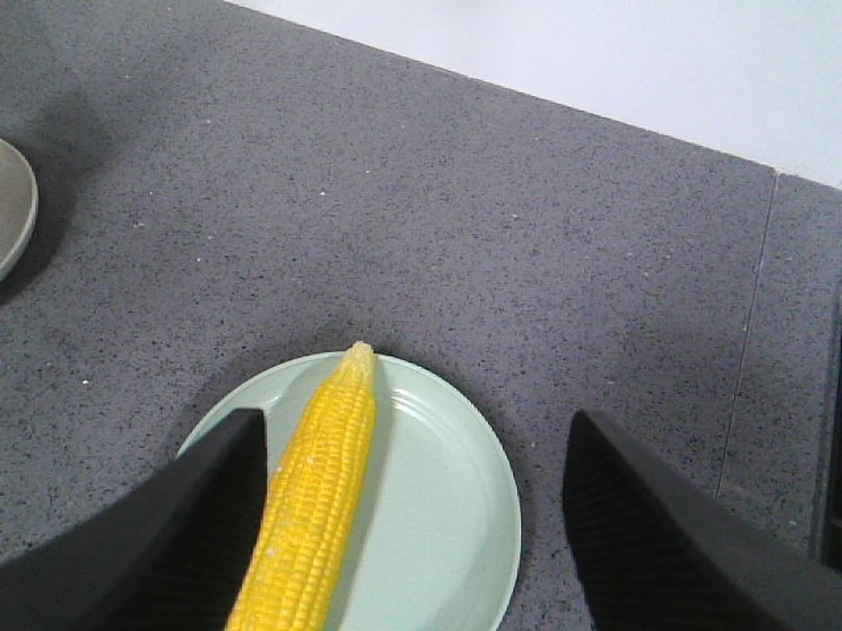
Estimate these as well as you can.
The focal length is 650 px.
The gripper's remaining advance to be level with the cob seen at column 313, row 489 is 17.0 cm.
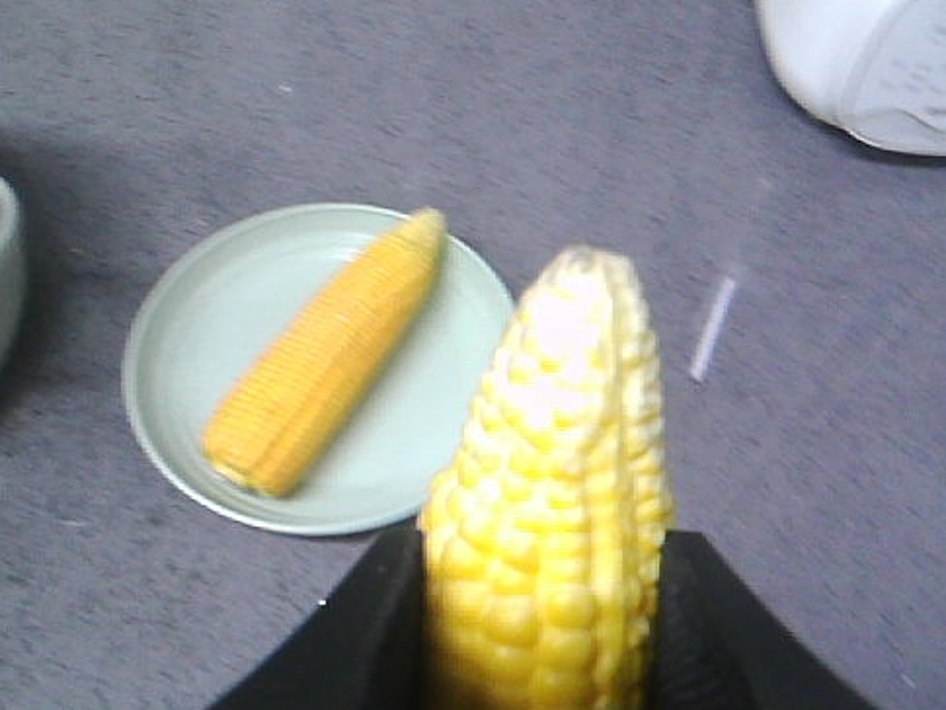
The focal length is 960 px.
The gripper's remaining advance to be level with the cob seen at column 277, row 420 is 29.0 cm.
